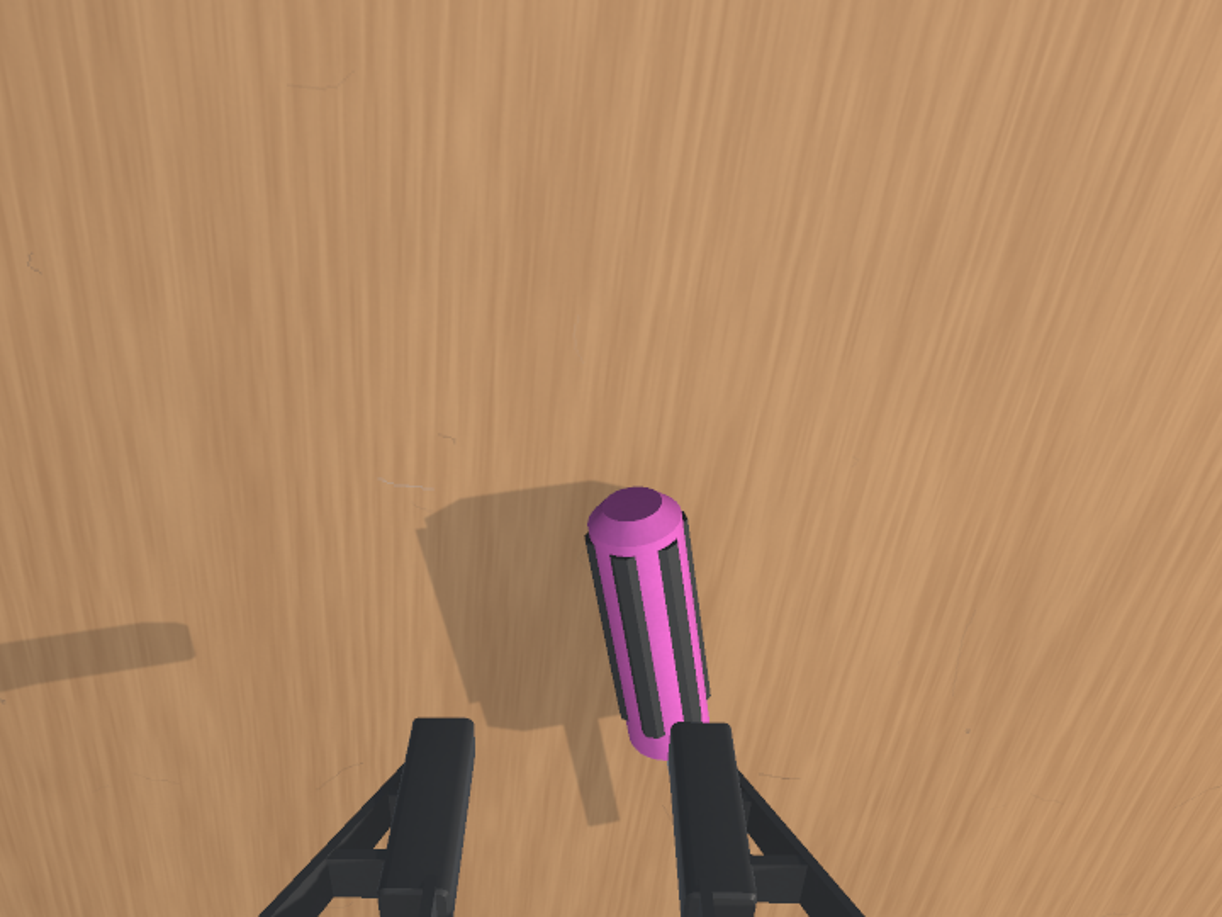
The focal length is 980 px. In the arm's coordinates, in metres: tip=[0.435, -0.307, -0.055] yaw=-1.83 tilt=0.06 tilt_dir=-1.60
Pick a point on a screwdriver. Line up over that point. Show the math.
Screwdriver: at (649, 613)
Spot straight below the gripper: (564, 567)
Gap right in the image ≈ 0.015 m
Gap up in the image ≈ 0.003 m
Image right, in the arm's axes = (cos(yaw), sin(yaw)) = (cos(-1.83), sin(-1.83)) = (-0.256, -0.967)
Image up, in the arm's axes = (-sin(yaw), cos(yaw)) = (0.967, -0.256)
Move = gap right * image right + gap up * image up = 0.015 * (-0.256, -0.967) + 0.003 * (0.967, -0.256) = (-0.001, -0.015) m
New position = tip + move = (0.435, -0.307) + (-0.001, -0.015) = (0.434, -0.322) m
Distance to move = sqrt((-0.001)^2 + (-0.015)^2) = 0.015 m
Lined up before moving (within 0.02 m)? 0.015 < 0.02, so yes
